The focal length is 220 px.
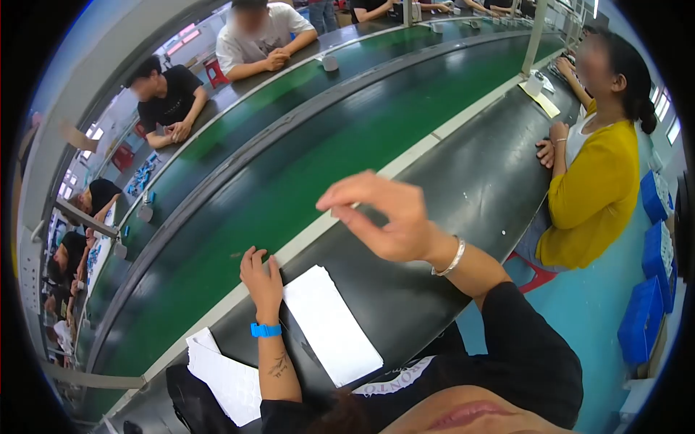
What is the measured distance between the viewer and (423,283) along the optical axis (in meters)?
0.387

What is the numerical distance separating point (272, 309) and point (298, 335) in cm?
7.8

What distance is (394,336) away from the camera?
0.368 m

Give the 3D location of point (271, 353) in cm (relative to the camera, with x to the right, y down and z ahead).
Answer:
(-14.7, 23.2, 33.4)

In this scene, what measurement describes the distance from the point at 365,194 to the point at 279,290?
312mm

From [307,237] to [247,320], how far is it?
22.0cm

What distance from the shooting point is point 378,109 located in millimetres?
560

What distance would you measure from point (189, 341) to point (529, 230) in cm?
101.9

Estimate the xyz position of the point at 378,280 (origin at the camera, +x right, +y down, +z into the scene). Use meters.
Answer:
(0.047, 0.101, 0.397)

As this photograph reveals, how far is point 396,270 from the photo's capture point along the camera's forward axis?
397mm

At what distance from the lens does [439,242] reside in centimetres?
23.2

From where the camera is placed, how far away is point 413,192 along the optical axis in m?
0.175

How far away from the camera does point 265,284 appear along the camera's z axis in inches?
14.94

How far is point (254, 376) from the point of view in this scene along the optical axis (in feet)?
1.163

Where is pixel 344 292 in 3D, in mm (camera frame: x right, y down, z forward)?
(-15, 126, 404)

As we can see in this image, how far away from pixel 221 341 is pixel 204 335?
0.173 feet

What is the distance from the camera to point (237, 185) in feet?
1.827
